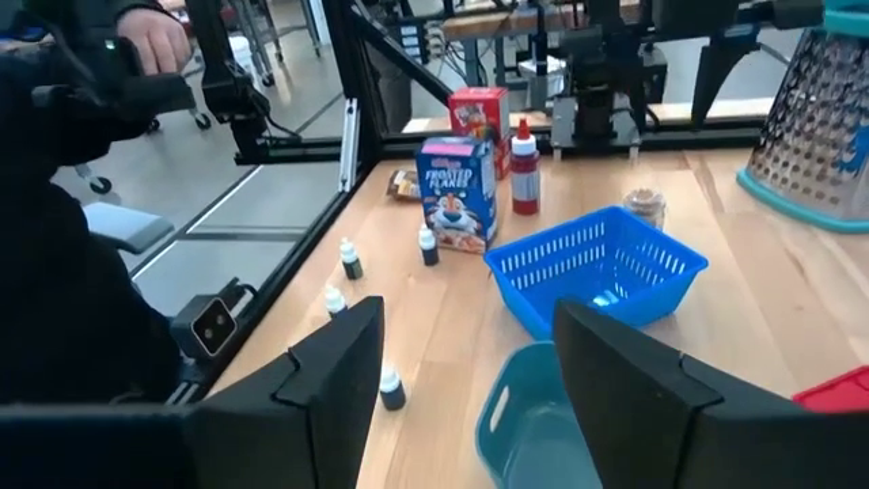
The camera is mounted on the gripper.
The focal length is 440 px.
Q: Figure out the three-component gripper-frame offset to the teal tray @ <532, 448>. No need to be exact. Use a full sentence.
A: In gripper coordinates, the offset from the fingertips to the teal tray is 6 centimeters to the right, 19 centimeters down and 14 centimeters forward.
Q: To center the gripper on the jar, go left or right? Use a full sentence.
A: From the hand's current position, the jar is to the right.
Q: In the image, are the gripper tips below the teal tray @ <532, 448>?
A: No.
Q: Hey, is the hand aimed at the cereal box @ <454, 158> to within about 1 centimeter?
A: No
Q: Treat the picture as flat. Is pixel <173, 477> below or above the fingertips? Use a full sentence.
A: In the picture, pixel <173, 477> is below the fingertips.
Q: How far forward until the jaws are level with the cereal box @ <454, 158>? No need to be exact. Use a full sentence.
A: The cereal box @ <454, 158> lies ahead of the gripper tips, along the gripper axis, by 35 centimeters.
